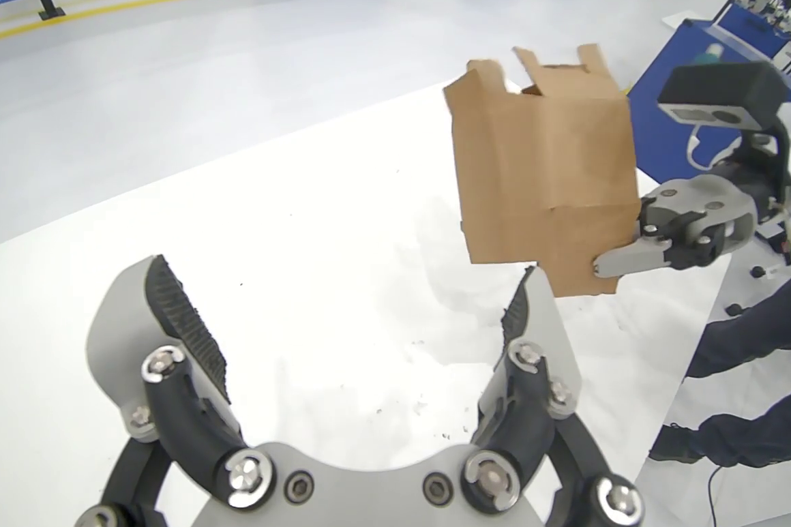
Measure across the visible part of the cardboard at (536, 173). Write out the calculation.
True size ≈ 13.0 cm
Opposite edges: (458, 184), (636, 161)
Apparent size = √((636 − 458)² + (184 − 161)²) = 179 px
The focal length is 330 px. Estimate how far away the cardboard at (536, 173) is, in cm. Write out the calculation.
Distance from the camera = focal length × true size / apparent size = 330 × 13.0 / 179 = 24.0 cm
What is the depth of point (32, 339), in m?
0.28
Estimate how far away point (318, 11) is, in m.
2.23
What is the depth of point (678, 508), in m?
0.89
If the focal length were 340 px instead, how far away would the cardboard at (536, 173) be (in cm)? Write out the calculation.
Distance from the camera = focal length × true size / apparent size = 340 × 13.0 / 179 = 24.7 cm
